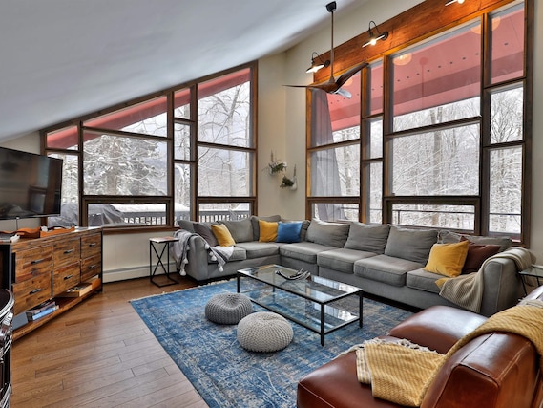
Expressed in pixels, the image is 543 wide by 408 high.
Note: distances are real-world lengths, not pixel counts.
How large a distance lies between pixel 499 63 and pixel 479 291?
254cm

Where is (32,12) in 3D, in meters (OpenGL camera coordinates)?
(-1.14, 0.92, -1.46)

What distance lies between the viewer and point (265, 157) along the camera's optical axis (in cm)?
591

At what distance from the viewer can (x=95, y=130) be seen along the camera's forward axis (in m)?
4.28

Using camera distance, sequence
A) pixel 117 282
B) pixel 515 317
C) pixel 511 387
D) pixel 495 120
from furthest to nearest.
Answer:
pixel 117 282
pixel 495 120
pixel 515 317
pixel 511 387

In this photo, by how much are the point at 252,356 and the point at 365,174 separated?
3.32 meters

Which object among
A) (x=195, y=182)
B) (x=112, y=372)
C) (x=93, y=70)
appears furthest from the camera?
(x=195, y=182)

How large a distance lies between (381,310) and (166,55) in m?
3.47

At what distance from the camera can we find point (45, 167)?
3.24 metres

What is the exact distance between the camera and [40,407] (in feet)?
5.78

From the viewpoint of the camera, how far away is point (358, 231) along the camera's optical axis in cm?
432

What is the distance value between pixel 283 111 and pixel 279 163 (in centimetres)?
109

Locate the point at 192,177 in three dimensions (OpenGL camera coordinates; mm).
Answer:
(-1327, 448, -5118)

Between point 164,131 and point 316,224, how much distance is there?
2841mm

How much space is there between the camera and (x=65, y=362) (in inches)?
88.0

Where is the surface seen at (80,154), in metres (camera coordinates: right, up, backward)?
(-2.61, 0.68, -4.17)

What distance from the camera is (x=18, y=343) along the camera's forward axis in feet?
8.24

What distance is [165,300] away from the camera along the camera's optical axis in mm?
3522

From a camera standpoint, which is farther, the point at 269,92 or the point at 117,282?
the point at 269,92

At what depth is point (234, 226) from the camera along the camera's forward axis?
498 cm

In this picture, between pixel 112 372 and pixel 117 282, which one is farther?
pixel 117 282

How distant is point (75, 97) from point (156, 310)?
7.68ft

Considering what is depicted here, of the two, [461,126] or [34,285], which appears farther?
[461,126]
